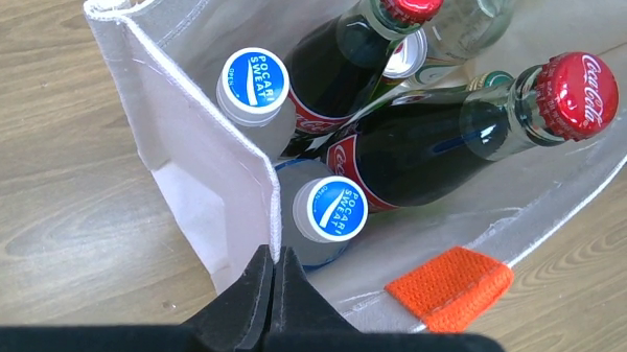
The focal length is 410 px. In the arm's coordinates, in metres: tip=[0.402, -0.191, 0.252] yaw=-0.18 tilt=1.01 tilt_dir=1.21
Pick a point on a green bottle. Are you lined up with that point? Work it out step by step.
Green bottle: pixel (472, 20)
Where the gripper would land if lowered vertically: (223, 250)
Error right in the image: about 0.174 m
Error up in the image: about 0.173 m
Image right, in the arm's axes = (cos(yaw), sin(yaw)) = (cos(-0.18), sin(-0.18)) = (0.984, -0.179)
Image up, in the arm's axes = (-sin(yaw), cos(yaw)) = (0.179, 0.984)
Move = error right * image right + error up * image up = 0.174 * (0.984, -0.179) + 0.173 * (0.179, 0.984) = (0.202, 0.139) m
Target = tip + move = (0.402, -0.191) + (0.202, 0.139) = (0.604, -0.052) m
Distance to move = sqrt(0.202^2 + 0.139^2) = 0.245 m
Lined up (within 0.02 m)? 0.245 >= 0.02, so no
